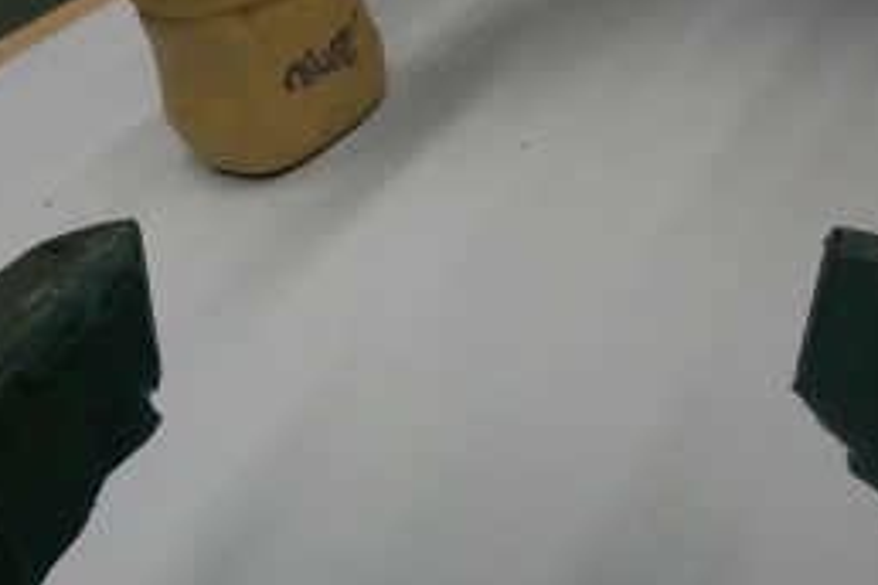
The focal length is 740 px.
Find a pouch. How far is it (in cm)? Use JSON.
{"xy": [263, 32], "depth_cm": 23.3}
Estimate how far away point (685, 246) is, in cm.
20.3
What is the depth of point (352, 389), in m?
0.188
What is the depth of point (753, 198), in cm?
21.3
